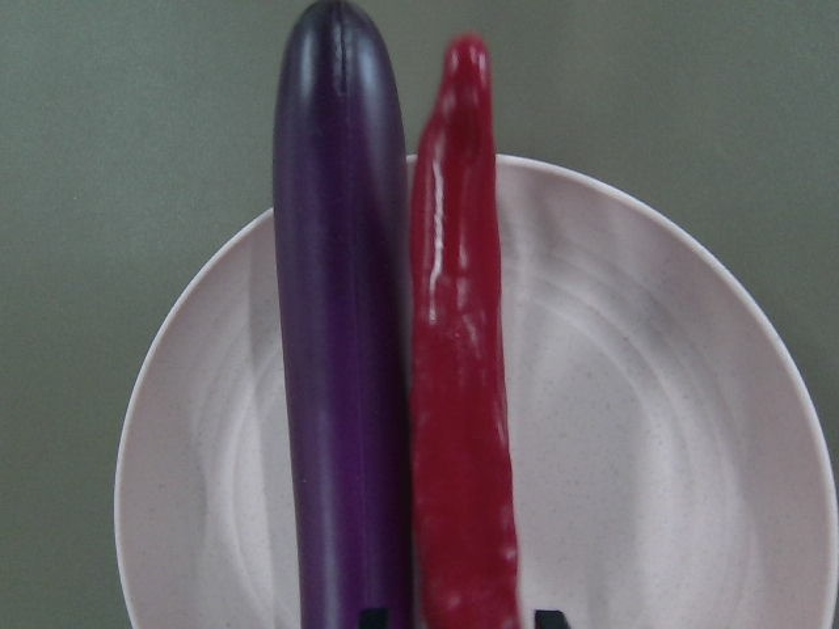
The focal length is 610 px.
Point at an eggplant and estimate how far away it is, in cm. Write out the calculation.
Pixel: (338, 136)
Opposite edges: (280, 316), (402, 313)
Size in the image = sqrt((402 - 280)^2 + (316 - 313)^2) = 122 px
Physical size: about 3.6 cm
Distance from the camera = focal length * physical size / size in the image = 610 * 3.6 / 122 = 18.0 cm
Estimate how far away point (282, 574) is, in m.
0.23
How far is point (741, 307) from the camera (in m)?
0.18
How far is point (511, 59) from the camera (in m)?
0.23
